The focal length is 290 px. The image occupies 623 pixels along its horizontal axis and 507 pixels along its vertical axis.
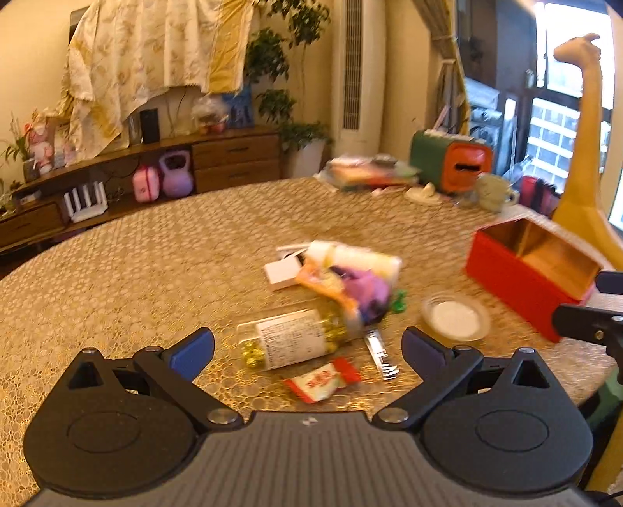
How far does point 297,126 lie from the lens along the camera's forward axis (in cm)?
164.7

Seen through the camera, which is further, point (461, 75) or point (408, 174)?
point (461, 75)

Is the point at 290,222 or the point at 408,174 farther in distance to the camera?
the point at 408,174

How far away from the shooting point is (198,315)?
30.2 cm

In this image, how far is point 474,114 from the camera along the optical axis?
1665 millimetres

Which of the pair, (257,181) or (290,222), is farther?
(257,181)

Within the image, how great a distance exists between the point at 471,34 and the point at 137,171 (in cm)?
278.0

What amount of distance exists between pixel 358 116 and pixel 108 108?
152.8 centimetres

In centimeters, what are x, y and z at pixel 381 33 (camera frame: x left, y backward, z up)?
(-47.8, -142.8, 146.6)

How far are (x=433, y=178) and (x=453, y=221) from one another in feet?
0.518

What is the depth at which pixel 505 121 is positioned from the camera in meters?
1.977

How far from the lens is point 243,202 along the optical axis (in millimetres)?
584

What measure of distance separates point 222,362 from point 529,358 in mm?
242

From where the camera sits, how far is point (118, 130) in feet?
4.305

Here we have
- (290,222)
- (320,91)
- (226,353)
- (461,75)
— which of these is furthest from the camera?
(320,91)

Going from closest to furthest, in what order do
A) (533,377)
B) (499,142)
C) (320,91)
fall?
1. (533,377)
2. (320,91)
3. (499,142)

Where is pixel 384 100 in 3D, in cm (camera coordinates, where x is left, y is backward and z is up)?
(-52.3, -175.0, 109.5)

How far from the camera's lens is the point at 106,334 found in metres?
0.263

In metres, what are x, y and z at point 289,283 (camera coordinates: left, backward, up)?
(0.022, -0.344, -0.028)

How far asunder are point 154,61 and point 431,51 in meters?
1.633

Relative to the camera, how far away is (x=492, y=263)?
12.88 inches

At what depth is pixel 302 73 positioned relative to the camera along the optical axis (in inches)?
62.69

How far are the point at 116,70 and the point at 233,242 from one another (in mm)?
1592
